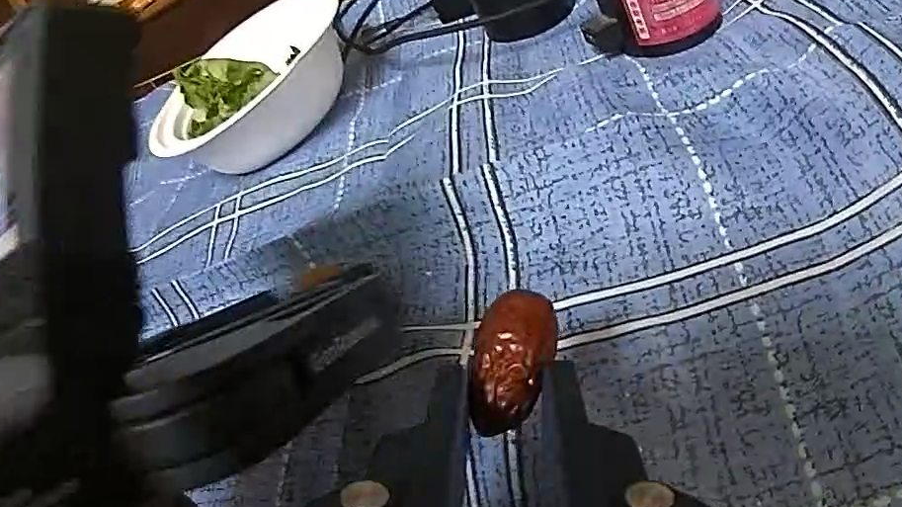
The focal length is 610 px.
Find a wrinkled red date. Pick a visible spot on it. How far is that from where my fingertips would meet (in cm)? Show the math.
Where the fingertips would meet: at (504, 399), depth ≈ 12.9 cm
Wrinkled red date: at (512, 361), depth ≈ 11.7 cm
Forward = object depth − fingertip depth = 11.7 − 12.9 = -1.2 cm
Right of the fingertips ≈ 0.1 cm
Down from the fingertips ≈ -1.1 cm
Straight-line distance = √(forward² + right² + down²) = √((-1.2)² + 0.1² + (-1.1)²) = 1.6 cm
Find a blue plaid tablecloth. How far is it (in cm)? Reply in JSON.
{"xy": [853, 272], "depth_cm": 14.2}
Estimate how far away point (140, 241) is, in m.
0.336
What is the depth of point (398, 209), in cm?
23.4
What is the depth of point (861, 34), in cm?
17.8
